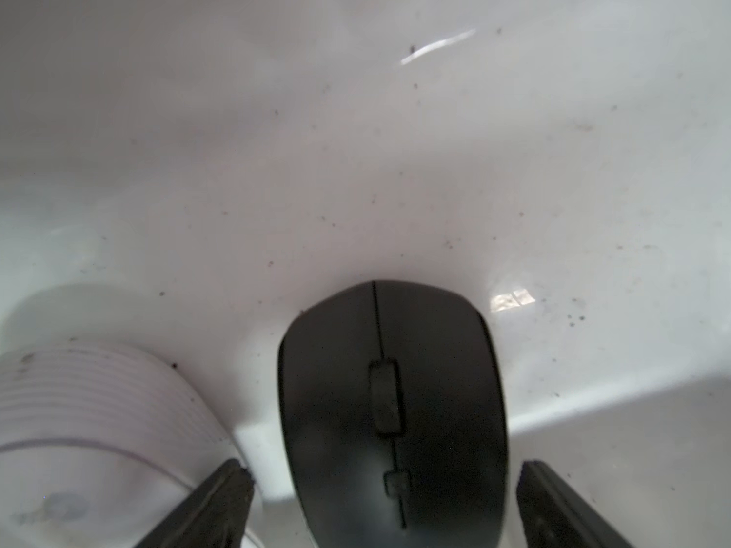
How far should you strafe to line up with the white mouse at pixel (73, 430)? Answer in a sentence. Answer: Lining my fingers up with the white mouse at pixel (73, 430) takes a sideways move of 0.071 m left.
